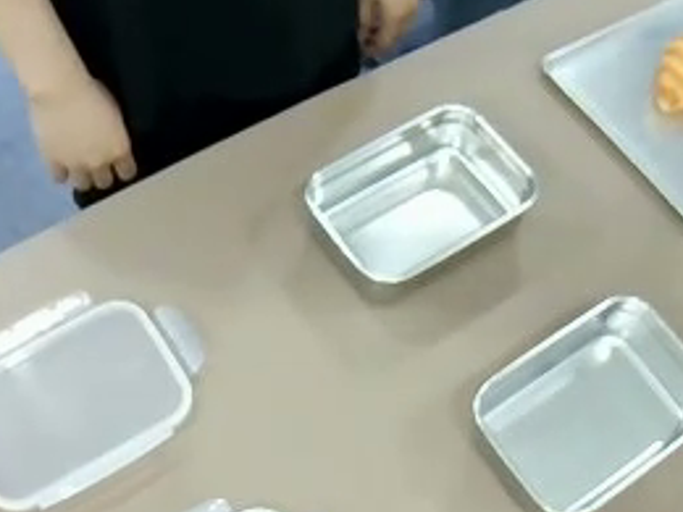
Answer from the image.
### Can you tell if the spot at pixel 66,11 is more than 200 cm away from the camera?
No

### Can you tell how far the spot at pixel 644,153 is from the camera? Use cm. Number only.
91.8

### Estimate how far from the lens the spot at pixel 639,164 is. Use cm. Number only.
90.1

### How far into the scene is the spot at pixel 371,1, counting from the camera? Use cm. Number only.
94.7

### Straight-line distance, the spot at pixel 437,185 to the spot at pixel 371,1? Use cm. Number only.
21.0

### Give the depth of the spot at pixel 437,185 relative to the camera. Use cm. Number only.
88.6

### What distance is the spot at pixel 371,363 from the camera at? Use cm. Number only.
78.4

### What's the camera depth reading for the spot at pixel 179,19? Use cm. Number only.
82.8

